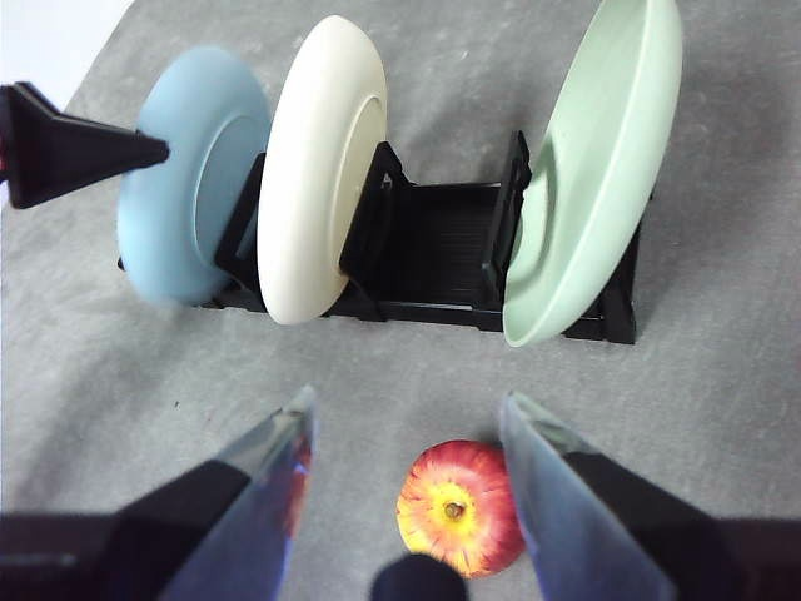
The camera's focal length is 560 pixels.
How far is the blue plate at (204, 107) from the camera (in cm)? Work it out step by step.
Physical size ≈ 18.4 cm
Opposite edges: (154, 302), (224, 51)
Apparent size = √((224 − 154)² + (302 − 51)²) = 261 px
Depth = focal length × physical size ÷ apparent size = 560 × 18.4 ÷ 261 = 39.5 cm
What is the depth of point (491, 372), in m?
0.38
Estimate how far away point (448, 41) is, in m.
0.54
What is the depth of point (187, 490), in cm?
8.5
